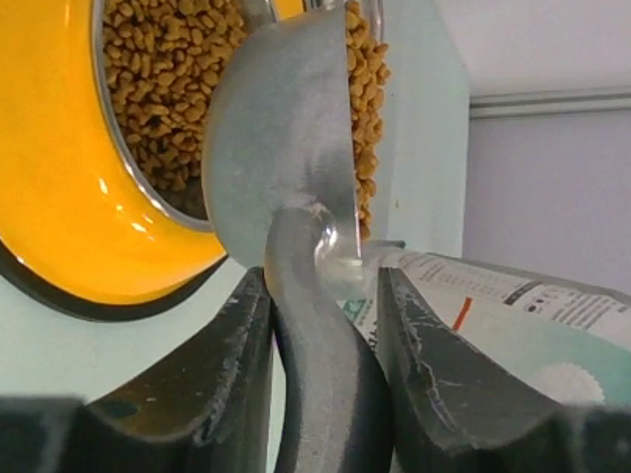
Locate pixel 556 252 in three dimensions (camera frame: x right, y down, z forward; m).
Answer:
(0.337, 0.021, 0.927)

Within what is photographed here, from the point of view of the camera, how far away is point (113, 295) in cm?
29.4

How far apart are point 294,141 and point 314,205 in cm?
1.6

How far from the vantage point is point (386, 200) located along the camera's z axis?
628mm

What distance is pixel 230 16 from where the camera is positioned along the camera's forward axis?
31.6 cm

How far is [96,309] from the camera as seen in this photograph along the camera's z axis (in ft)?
0.95

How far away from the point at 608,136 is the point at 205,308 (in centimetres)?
76.4

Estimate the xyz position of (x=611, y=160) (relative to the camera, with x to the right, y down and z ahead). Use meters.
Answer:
(0.417, -0.108, 0.926)

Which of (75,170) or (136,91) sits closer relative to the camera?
(75,170)

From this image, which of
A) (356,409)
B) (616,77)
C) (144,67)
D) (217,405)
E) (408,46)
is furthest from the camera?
(616,77)

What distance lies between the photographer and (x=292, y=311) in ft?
0.41

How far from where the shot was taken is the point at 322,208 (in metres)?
0.16

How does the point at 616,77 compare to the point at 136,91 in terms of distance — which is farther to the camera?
the point at 616,77

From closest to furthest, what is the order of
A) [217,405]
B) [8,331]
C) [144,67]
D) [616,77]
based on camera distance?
[217,405] → [8,331] → [144,67] → [616,77]

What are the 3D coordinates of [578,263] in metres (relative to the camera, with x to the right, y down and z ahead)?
(0.362, 0.036, 0.913)

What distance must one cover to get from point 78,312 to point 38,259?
0.03m

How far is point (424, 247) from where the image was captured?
744 mm

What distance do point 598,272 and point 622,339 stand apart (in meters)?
0.57

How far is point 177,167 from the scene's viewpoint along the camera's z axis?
30.7 cm

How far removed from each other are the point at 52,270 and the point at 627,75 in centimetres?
85.2

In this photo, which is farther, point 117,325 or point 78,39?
point 117,325

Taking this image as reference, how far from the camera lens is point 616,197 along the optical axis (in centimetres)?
91.1

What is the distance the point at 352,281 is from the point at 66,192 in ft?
0.45
